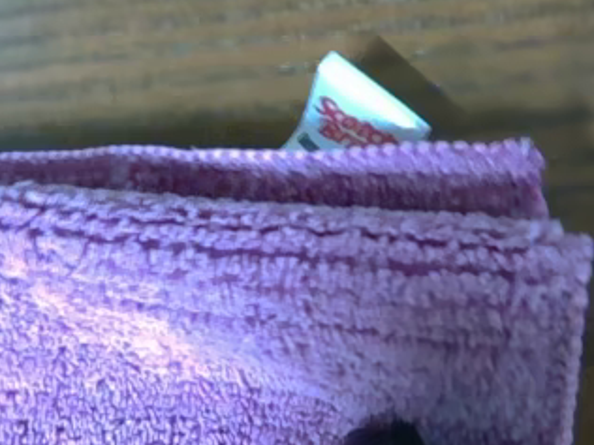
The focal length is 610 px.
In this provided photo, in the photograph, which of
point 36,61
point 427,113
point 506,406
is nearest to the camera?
point 506,406

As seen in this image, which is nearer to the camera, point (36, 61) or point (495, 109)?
point (495, 109)

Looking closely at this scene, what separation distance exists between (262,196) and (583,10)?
0.061m

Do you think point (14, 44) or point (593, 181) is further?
point (14, 44)

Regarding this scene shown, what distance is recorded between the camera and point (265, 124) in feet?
0.382

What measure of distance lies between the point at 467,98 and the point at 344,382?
0.169 ft

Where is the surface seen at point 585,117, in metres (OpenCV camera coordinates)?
(0.047, -0.017, 0.094)

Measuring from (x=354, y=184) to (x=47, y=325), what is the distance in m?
0.059

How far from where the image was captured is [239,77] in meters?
0.120

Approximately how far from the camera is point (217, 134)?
12.0 cm

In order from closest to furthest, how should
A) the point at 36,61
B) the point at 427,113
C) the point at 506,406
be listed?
the point at 506,406 → the point at 427,113 → the point at 36,61

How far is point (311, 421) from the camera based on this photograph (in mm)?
98

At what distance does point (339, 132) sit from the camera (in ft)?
0.349

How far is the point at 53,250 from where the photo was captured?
10.4 cm

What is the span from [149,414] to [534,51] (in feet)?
0.299

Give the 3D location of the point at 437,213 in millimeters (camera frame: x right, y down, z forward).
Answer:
(22, -1, 93)

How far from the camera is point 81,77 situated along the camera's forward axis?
13.4 cm

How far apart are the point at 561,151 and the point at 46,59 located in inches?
4.23

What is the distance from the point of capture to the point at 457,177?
0.092 meters

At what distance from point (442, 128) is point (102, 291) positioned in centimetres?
6.3

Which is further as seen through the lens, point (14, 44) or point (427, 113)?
point (14, 44)

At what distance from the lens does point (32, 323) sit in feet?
0.370

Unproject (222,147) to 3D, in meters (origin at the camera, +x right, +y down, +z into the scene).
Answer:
(-0.014, -0.014, 0.120)
